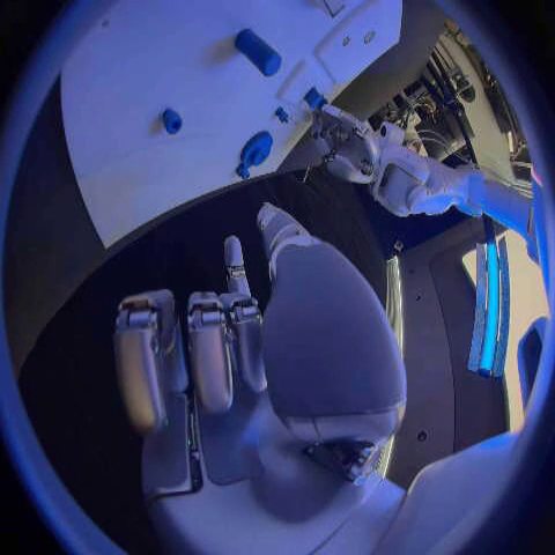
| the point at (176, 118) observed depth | 8.0 cm |
